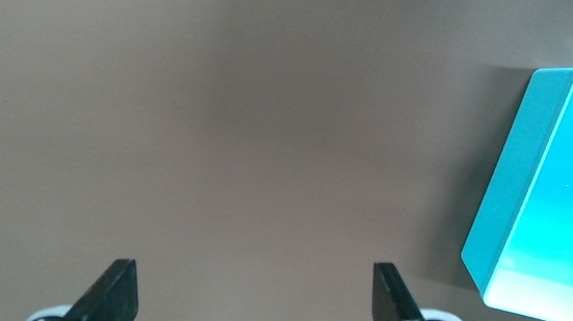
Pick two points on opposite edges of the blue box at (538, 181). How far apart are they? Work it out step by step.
Real size: about 32.5 cm
Edges: (538, 70), (538, 318)
Size in pixels = 318 - 70 = 248 px
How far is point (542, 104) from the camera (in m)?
0.50
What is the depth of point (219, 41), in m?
0.54
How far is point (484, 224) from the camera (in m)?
0.56
